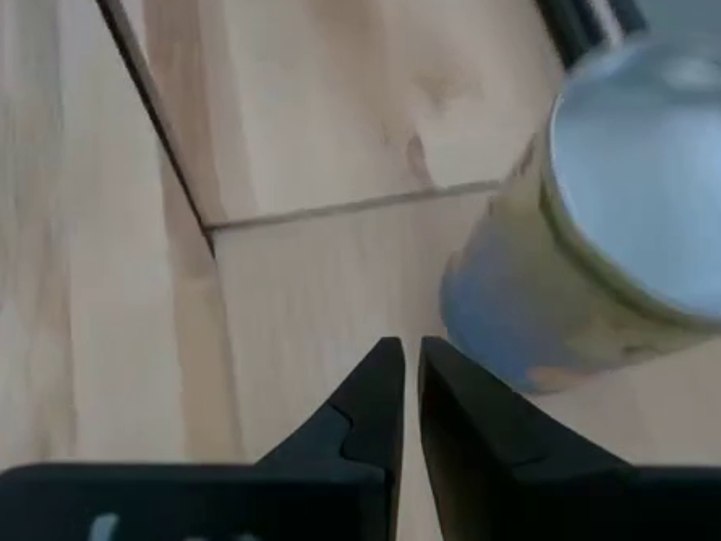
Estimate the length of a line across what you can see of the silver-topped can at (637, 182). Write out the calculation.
Physical size ≈ 6.6 cm
Endpoints: (598, 52), (687, 345)
Size in the image = √((687 - 598)² + (345 - 52)²) = 306 px
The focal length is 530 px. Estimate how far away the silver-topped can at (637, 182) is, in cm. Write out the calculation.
Depth = focal length × physical size / size in the image = 530 × 6.6 / 306 = 11.4 cm
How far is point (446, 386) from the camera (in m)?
0.080
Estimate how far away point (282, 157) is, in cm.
26.6
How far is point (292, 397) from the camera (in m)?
0.180
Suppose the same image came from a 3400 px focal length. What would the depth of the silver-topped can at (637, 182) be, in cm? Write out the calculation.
Depth = focal length × physical size / size in the image = 3400 × 6.6 / 306 = 73.3 cm
